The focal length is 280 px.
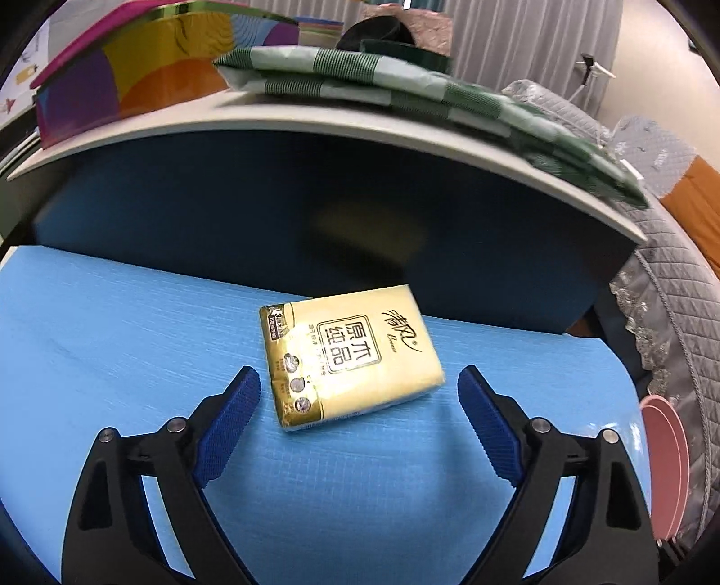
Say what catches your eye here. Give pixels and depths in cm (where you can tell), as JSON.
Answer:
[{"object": "green checked cloth", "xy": [405, 94], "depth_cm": 9.4}, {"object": "dark blue counter", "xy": [315, 216], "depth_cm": 11.9}, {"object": "yellow tissue pack", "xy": [349, 356], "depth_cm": 10.9}, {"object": "blue table", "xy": [113, 324]}, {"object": "colourful box", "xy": [135, 67]}]

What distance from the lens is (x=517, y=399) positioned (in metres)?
0.13

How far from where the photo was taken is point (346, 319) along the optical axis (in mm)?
118

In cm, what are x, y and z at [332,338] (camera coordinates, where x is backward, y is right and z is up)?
(-11.2, -1.1, -1.8)

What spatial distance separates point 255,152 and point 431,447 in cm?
15.2

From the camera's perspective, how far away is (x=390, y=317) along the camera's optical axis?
0.400ft

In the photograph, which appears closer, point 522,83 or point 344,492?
point 344,492

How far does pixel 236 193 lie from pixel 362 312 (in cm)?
7.9

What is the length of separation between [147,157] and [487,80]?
6.574 ft

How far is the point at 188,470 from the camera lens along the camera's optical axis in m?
0.05

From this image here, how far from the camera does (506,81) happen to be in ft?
4.05

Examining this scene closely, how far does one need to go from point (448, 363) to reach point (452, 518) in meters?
0.08

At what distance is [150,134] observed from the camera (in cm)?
8.7

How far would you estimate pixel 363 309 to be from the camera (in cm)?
12.2

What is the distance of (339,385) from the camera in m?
0.10

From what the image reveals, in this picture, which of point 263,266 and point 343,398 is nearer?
point 343,398

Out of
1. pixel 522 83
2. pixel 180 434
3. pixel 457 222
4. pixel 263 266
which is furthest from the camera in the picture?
pixel 522 83

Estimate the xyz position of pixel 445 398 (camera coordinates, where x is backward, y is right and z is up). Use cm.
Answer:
(-13.0, 4.4, -5.4)
